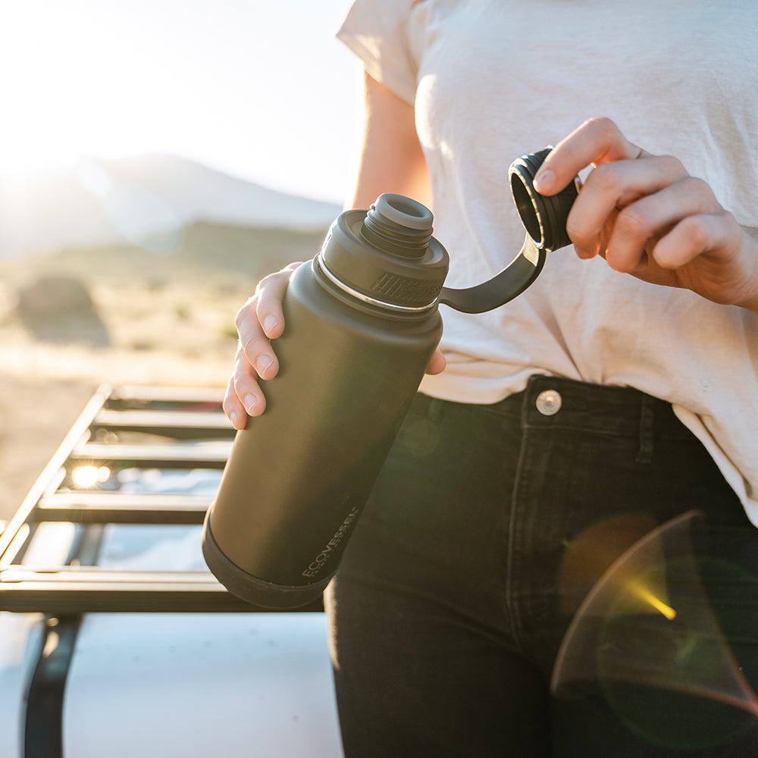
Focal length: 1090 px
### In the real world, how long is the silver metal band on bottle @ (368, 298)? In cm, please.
7.6 centimeters

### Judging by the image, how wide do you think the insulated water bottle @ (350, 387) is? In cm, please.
9.0 centimeters

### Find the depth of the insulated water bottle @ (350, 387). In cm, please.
66.9 centimeters

